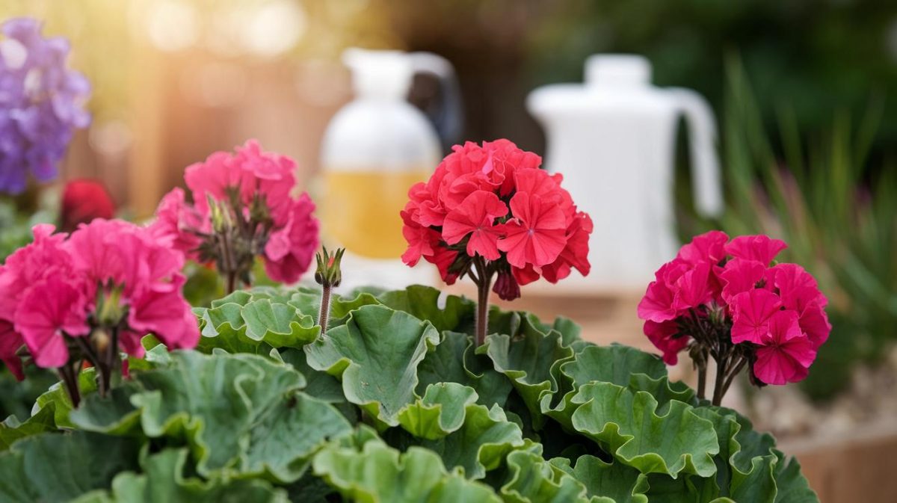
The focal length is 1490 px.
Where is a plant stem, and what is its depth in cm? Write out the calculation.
Position in the image: (481, 299)
Edges: (481, 256), (481, 344)
Apparent size = 344 - 256 = 88 px
Physical size ≈ 4.8 cm
Depth = focal length · physical size / apparent size = 1490 · 4.8 / 88 = 81.3 cm
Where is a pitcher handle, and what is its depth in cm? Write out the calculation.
Position in the image: (701, 151)
Edges: (691, 90), (714, 216)
Apparent size = √((714 - 691)² + (216 - 90)²) = 128 px
Physical size ≈ 12.6 cm
Depth = focal length · physical size / apparent size = 1490 · 12.6 / 128 = 146.7 cm
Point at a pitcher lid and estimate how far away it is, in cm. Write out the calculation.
Position in the image: (617, 71)
Edges: (586, 70), (650, 71)
Apparent size = √((650 - 586)² + (71 - 70)²) = 64 px
Physical size ≈ 6.2 cm
Depth = focal length · physical size / apparent size = 1490 · 6.2 / 64 = 144.3 cm
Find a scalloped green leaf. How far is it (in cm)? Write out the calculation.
Position in the image: (223, 413)
Edges: (85, 403), (349, 430)
Apparent size = √((349 - 85)² + (430 - 403)²) = 265 px
Physical size ≈ 12.9 cm
Depth = focal length · physical size / apparent size = 1490 · 12.9 / 265 = 72.5 cm
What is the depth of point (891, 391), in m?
1.43
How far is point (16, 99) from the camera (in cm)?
101.4
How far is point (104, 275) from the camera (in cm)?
71.9
